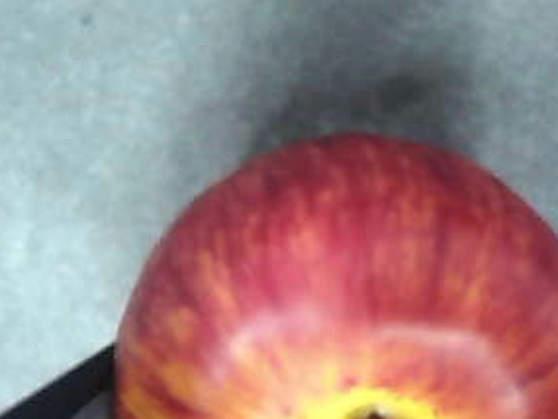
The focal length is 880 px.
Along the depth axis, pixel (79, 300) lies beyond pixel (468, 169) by 0.06m.
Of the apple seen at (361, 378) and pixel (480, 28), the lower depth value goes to the apple seen at (361, 378).
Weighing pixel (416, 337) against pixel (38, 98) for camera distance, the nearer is pixel (416, 337).
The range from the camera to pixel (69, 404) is 0.11m.
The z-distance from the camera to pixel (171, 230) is 0.12m.
